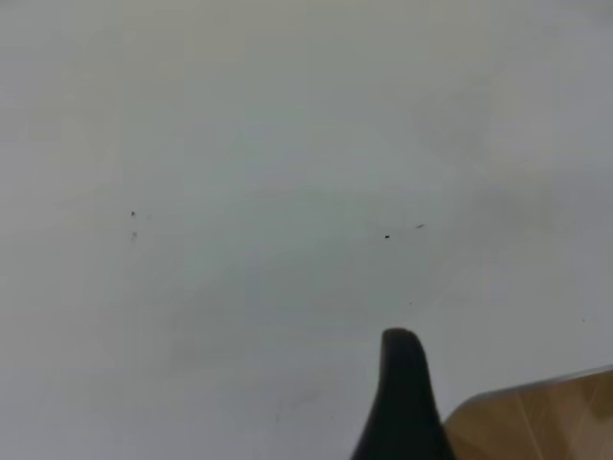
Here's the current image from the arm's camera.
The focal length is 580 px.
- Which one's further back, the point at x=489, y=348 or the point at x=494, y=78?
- The point at x=494, y=78 is farther.
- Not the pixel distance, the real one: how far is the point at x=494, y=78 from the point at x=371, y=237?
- 20.0cm
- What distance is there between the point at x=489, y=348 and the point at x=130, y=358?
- My estimate is 26.4cm.
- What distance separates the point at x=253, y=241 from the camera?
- The depth is 47.5cm.
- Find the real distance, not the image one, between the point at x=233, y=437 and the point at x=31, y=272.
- Just about 21.1cm.
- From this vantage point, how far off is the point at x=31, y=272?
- The depth is 47.1cm.
